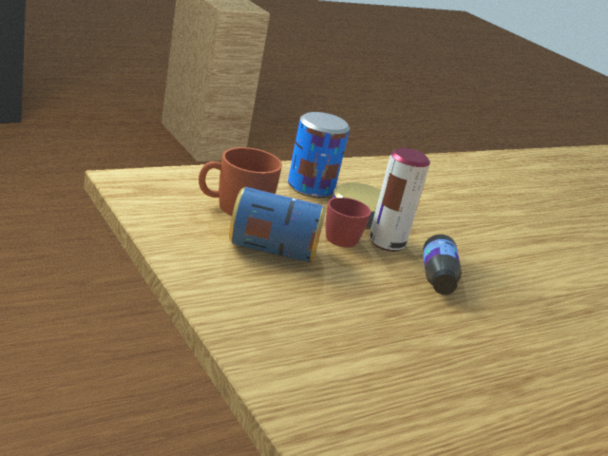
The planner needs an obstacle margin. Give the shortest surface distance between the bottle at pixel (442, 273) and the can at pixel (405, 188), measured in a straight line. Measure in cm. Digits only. 2.7
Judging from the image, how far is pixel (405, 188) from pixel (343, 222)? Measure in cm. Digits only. 9.2
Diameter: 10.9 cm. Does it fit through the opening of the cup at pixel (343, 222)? Nope.
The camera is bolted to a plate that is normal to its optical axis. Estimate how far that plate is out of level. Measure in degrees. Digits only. 63
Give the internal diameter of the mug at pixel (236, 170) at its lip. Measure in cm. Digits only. 7.5
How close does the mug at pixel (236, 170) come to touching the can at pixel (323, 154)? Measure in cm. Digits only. 6.6
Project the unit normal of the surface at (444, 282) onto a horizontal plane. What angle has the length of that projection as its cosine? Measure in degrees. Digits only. 0
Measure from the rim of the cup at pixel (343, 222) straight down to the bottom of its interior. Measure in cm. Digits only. 4.5
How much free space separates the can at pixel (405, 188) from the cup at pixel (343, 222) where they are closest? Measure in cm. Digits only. 1.0
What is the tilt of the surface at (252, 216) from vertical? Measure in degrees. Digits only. 32
